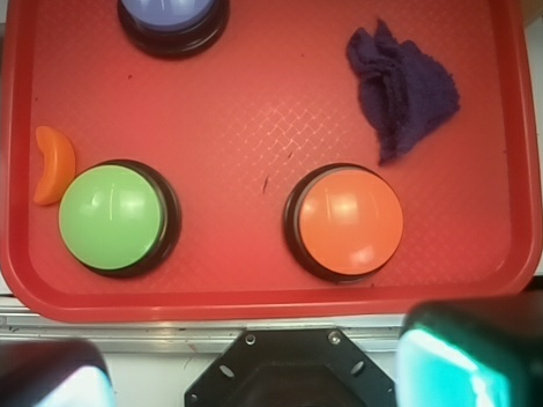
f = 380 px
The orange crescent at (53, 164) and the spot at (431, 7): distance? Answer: 34.3 cm
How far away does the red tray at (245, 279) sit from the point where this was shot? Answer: 30.1 cm
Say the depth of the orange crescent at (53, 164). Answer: 29.0 cm
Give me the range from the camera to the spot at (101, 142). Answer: 31.0 cm
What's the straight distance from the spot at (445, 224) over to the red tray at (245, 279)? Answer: 16.9 cm
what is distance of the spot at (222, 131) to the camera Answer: 31.5 cm
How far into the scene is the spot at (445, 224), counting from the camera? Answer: 31.3 cm
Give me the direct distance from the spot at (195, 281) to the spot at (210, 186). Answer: 7.7 cm
